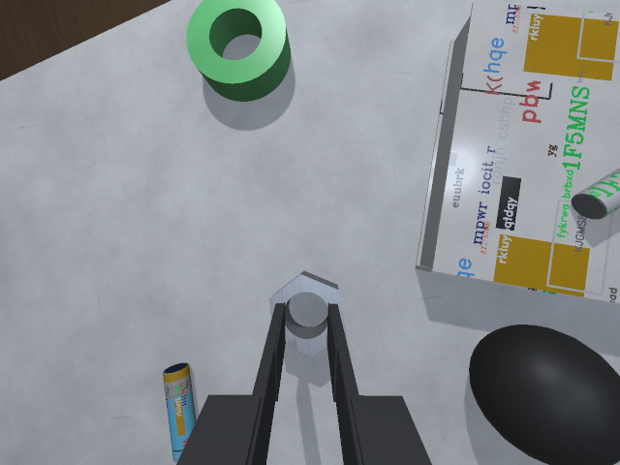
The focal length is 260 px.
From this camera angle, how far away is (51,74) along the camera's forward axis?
0.182 meters

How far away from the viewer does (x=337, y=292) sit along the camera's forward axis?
0.454 feet

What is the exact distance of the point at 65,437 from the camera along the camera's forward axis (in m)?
0.167

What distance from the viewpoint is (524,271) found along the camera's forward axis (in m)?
0.127

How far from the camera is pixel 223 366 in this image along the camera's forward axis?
0.161 metres

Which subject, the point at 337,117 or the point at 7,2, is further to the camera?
the point at 7,2

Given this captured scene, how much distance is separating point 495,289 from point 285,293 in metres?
0.123

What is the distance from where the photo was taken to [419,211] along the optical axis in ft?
0.517

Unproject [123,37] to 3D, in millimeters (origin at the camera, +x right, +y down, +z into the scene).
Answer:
(-129, -135, 179)

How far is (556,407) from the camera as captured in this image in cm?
9.8

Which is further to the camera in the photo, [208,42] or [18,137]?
[18,137]

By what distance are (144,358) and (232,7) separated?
8.78 inches

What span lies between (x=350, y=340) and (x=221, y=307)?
83 mm

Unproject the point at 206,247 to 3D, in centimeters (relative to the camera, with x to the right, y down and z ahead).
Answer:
(-6.6, 1.0, 16.6)

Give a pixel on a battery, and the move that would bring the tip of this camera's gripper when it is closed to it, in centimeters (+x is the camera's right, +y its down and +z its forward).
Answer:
(179,406), offset (-7.3, 5.6, 2.4)

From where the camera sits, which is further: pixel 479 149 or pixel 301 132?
pixel 301 132

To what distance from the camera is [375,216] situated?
159mm

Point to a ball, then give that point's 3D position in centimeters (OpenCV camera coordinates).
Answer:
(548, 395), at (9.2, 6.3, 10.0)

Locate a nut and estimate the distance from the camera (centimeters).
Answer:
(299,332), 14.6 centimeters

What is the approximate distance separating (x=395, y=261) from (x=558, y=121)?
0.349 feet
